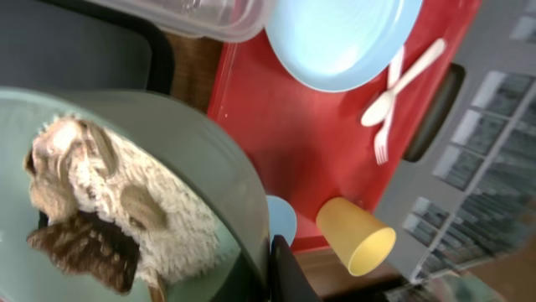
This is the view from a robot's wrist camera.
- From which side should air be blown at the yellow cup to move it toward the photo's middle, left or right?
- right
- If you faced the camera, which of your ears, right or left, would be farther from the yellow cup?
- right
